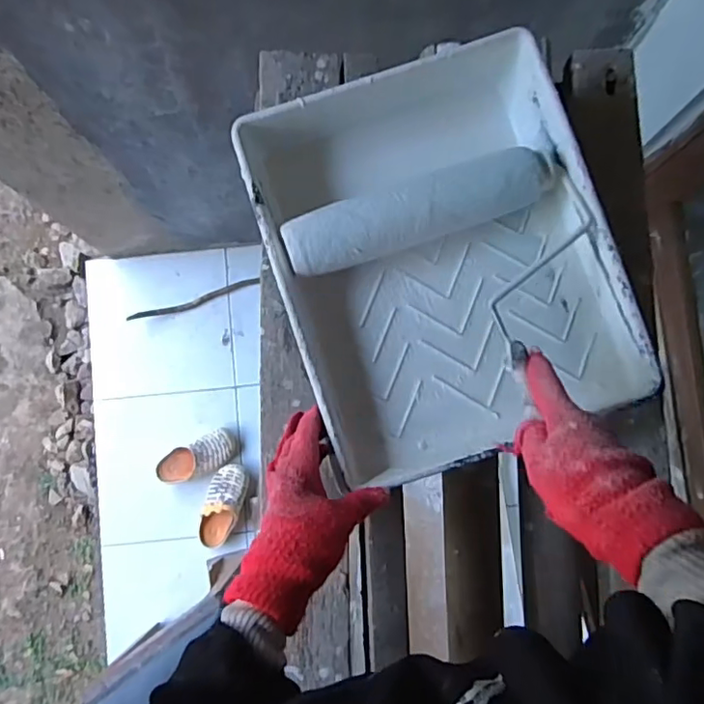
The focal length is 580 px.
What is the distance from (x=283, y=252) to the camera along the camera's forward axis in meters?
0.506

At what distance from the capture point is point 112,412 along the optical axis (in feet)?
5.203

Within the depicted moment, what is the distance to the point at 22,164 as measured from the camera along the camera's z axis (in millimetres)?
1100

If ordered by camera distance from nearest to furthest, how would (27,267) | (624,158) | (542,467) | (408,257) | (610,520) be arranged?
1. (610,520)
2. (542,467)
3. (408,257)
4. (624,158)
5. (27,267)

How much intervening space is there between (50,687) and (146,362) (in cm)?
98.7

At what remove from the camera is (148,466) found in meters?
1.567

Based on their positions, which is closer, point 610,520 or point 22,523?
point 610,520

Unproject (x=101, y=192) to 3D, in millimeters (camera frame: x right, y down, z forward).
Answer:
(-530, -336, 1220)

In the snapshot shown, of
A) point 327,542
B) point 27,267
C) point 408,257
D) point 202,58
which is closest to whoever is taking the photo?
point 327,542

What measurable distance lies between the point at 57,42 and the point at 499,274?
0.690 metres

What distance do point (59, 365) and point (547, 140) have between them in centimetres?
159.3

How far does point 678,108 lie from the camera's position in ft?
2.918

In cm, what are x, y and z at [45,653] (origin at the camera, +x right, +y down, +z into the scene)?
(-89.8, 88.4, 163.3)

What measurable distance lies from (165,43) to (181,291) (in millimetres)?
871

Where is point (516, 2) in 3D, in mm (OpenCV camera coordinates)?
(221, -472, 805)

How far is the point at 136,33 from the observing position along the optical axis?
0.797 metres

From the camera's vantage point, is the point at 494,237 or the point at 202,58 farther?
the point at 202,58

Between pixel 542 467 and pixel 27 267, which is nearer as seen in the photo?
pixel 542 467

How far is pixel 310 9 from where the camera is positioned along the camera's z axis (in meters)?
0.782

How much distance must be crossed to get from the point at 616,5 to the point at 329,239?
66.2 cm

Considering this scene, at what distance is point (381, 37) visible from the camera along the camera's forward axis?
0.843 metres

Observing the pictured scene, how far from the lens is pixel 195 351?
5.353ft

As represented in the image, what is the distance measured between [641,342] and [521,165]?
7.15 inches
